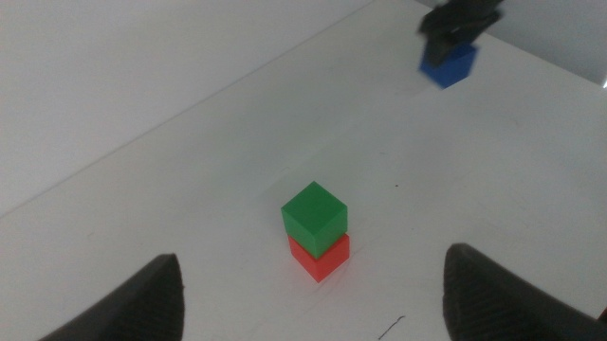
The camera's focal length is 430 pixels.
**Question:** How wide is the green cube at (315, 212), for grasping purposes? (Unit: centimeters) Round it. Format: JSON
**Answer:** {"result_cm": 7}

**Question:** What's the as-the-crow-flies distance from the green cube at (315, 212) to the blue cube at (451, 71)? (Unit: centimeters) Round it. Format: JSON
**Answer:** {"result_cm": 26}

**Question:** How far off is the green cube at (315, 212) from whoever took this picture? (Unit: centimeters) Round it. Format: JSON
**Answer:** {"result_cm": 45}

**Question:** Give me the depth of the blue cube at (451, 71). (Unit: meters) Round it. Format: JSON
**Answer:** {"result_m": 0.55}

